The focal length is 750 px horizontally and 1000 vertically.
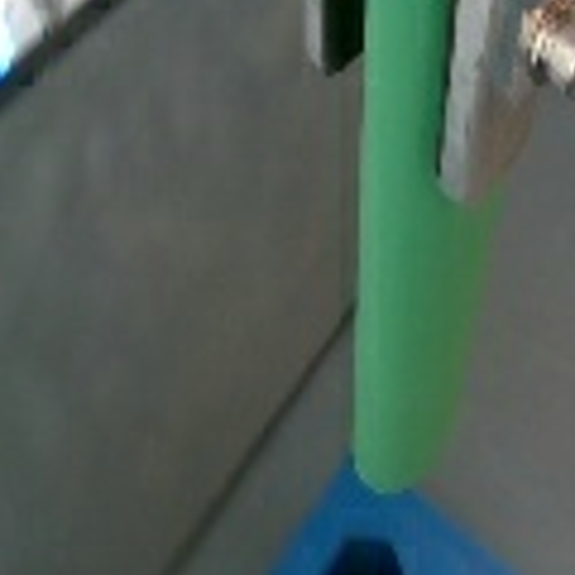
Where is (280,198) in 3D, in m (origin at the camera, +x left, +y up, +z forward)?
(0.004, 0.044, 0.495)

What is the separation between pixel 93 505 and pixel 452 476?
20.5cm

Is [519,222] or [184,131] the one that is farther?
[519,222]

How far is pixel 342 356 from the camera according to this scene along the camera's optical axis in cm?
50.3

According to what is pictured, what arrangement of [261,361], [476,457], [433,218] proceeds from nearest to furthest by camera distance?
[433,218] < [476,457] < [261,361]

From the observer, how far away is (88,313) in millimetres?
435

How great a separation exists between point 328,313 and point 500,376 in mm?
118

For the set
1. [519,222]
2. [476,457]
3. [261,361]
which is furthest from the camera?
[519,222]

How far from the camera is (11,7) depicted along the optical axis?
620mm

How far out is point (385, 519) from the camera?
38.6 centimetres

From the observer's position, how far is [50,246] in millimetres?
429

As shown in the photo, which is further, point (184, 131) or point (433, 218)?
point (184, 131)

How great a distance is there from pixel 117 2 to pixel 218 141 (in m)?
0.086

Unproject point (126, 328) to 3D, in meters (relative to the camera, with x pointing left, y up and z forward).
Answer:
(0.091, -0.017, 0.444)

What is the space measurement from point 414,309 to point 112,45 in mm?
326

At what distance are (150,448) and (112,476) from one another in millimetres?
24

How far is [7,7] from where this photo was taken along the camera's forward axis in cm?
62.4

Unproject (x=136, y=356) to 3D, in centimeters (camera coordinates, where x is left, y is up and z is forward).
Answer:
(8.6, -3.0, 44.5)

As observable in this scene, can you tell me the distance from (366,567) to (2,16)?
453 mm

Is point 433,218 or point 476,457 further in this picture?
point 476,457

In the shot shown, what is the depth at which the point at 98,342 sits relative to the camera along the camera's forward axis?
0.436 m

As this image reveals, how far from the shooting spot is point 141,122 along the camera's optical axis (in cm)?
45.8

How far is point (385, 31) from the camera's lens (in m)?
0.130
